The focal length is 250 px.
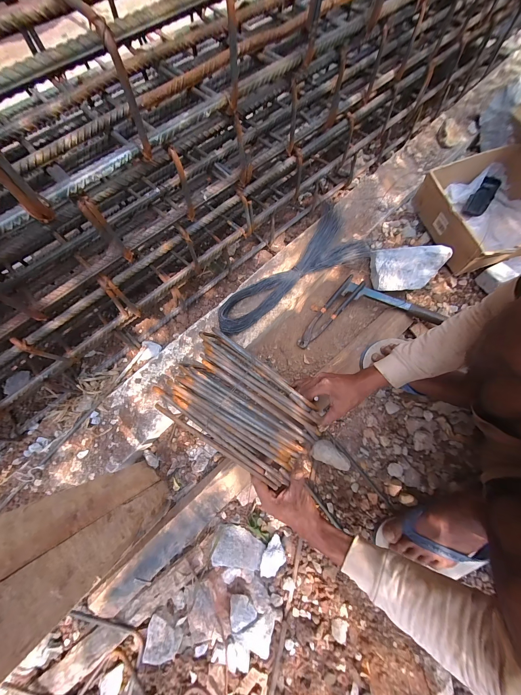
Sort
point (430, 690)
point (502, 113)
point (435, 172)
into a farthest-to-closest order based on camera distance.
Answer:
point (502, 113) > point (435, 172) > point (430, 690)

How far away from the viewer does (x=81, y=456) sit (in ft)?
1.64

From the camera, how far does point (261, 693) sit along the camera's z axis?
0.42m

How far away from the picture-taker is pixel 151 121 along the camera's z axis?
0.33m

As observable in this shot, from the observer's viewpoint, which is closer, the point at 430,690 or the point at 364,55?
the point at 430,690

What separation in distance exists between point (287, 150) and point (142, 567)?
0.79m

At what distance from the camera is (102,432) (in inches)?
19.96

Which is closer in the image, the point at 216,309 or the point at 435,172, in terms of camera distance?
the point at 216,309

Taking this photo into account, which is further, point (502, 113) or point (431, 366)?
point (502, 113)

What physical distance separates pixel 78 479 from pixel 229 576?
348 millimetres

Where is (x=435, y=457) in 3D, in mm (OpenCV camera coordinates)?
(378, 236, 536)

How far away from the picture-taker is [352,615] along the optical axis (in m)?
0.45

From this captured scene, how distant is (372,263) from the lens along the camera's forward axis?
64.9 centimetres

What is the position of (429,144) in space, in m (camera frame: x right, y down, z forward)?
(0.528, -0.632, 0.776)

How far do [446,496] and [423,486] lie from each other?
0.126ft

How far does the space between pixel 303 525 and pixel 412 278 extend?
1.914 ft

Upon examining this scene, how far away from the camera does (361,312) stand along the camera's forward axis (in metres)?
0.66

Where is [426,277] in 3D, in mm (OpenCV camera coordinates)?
(408, -173, 610)

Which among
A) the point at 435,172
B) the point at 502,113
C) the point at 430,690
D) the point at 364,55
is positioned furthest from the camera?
the point at 502,113

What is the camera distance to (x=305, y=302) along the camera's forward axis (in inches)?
26.15

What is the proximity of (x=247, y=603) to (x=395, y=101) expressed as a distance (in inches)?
47.58

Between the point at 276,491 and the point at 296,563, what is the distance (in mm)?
193

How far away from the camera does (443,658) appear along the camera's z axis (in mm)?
294
